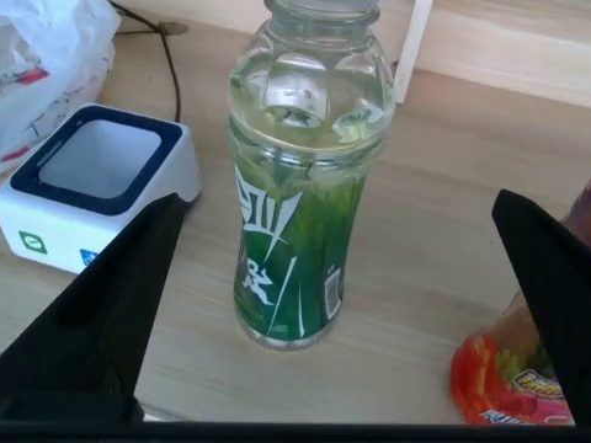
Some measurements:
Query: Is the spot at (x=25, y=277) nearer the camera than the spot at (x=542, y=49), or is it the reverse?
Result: spot at (x=25, y=277)
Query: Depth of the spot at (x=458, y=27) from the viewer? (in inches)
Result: 19.6
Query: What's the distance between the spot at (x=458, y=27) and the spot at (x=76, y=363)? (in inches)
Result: 22.1
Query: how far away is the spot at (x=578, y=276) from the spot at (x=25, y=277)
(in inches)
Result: 13.0
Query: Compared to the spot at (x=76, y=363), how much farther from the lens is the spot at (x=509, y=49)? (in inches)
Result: 16.9
